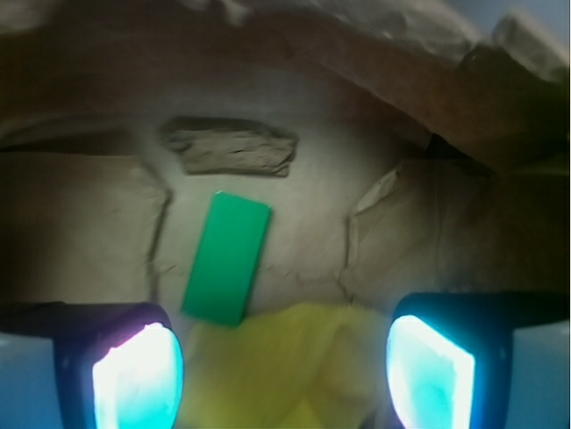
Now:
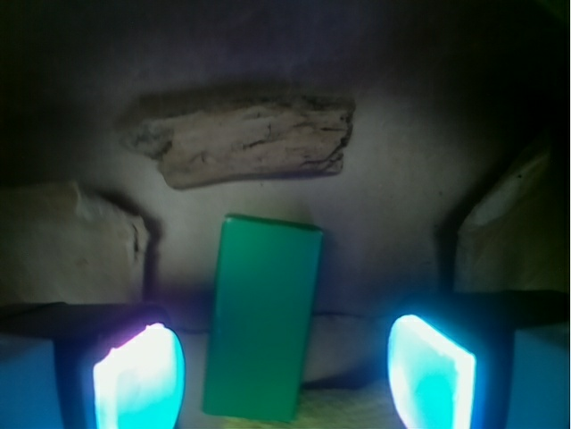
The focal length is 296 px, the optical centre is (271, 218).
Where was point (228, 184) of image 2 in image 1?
[219, 175]
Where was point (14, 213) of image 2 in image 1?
[77, 173]
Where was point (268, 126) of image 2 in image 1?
[247, 143]
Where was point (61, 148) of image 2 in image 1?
[119, 138]
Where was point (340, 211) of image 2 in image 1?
[284, 200]
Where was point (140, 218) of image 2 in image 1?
[163, 186]
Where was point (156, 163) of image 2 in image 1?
[177, 156]
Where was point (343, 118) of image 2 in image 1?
[289, 144]
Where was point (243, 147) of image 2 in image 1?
[231, 153]
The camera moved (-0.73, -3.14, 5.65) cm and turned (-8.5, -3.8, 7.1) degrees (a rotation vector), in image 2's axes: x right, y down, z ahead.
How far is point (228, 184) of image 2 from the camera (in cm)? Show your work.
In image 1: (219, 175)
Lens distortion: small
Corrected for the turn = (219, 175) rotated by (8.5, 3.8, -7.1) degrees = (230, 135)
Disparity in y = 135 - 184 = -49 px
Pixels from centre = 135 - 218 = -83 px
Depth = (focal length · move down - pixels from centre · move ahead) / disparity = (296 · (-3.14) - (-83) · 5.65) / (-49) = (-929.44 - (-468.95)) / (-49) = -460.49 / (-49) = 9.4 cm
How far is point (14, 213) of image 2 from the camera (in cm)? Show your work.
In image 1: (77, 173)
Lens distortion: too large to triangulate
Estimated depth ≈ 9.1 cm
